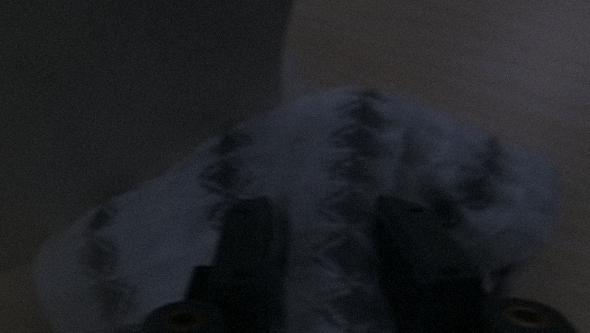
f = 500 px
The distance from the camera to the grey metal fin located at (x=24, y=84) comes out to 10.5 centimeters.
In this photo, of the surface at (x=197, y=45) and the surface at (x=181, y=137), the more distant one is the surface at (x=181, y=137).
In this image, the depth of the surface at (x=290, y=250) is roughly 9.2 centimeters.
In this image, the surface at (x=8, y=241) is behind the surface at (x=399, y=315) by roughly 4.9 centimeters.
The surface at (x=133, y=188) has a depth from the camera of 13.7 centimeters.
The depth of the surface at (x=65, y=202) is 12.4 centimeters.
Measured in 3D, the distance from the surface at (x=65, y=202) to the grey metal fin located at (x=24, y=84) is 3.2 centimeters.
